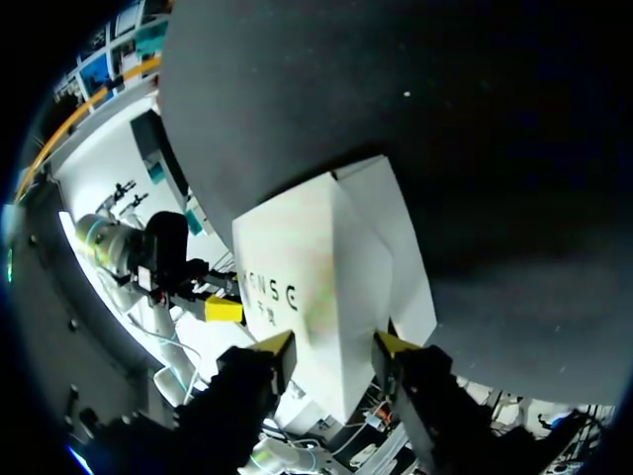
What's farther from the viewpoint: the point at (348, 197) or the point at (411, 298)? Answer in a sentence. -> Of the point at (348, 197) and the point at (411, 298), the one farther from the camera is the point at (411, 298).
What's farther from the viewpoint: the point at (201, 199) or the point at (274, 107)? Answer in a sentence. -> Of the point at (201, 199) and the point at (274, 107), the one farther from the camera is the point at (201, 199).
Report the depth value at the point at (421, 113). Report lengths in inches. Answer in a sentence. -> The distance between the camera and the point at (421, 113) comes out to 2.7 inches.
Quick one: depth of the point at (344, 326) in inches? Answer in a sentence. -> The picture puts the point at (344, 326) at a depth of 3.7 inches.
